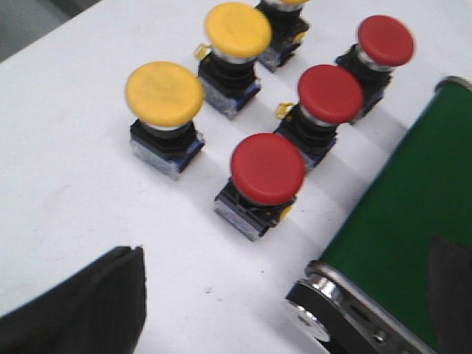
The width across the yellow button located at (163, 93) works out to 3.8 centimeters.
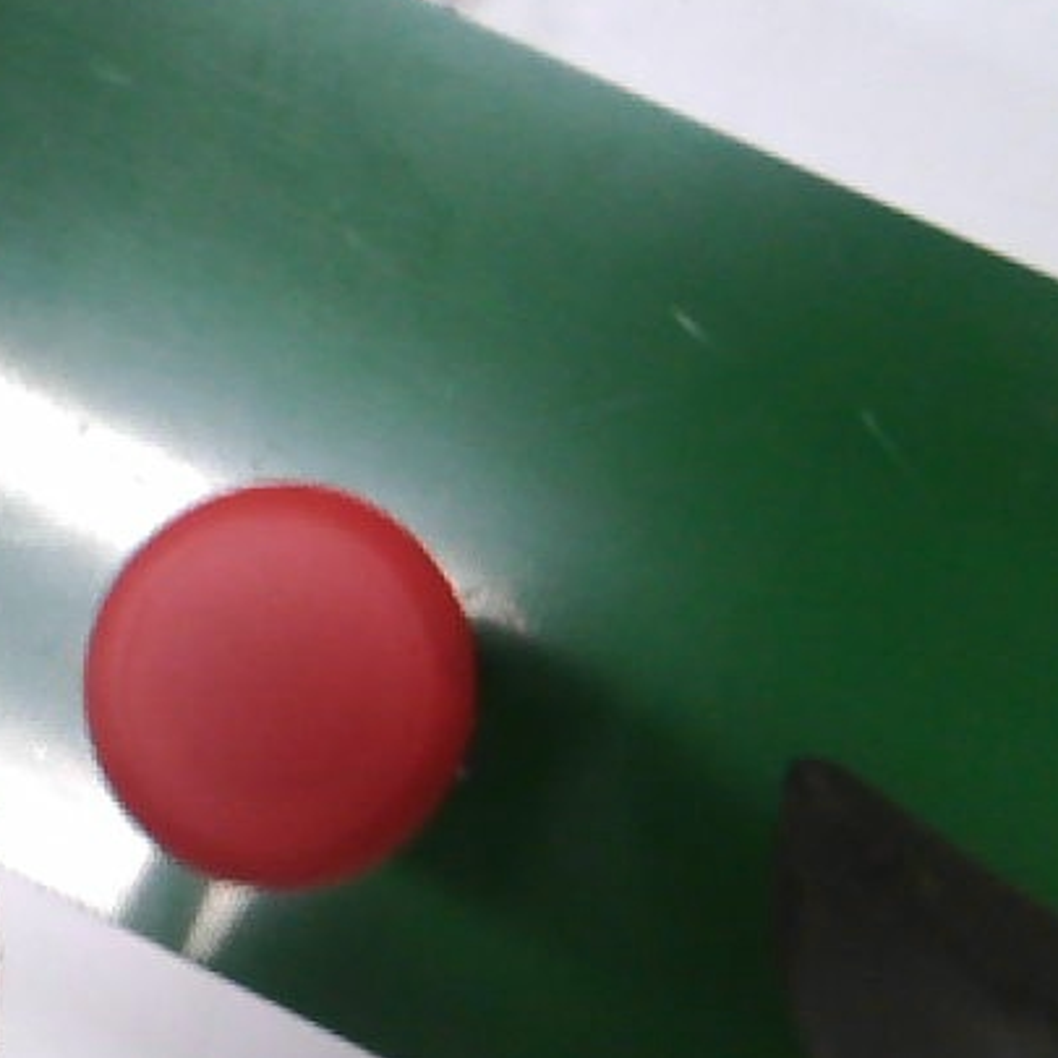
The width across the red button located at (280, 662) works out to 3.2 centimeters.
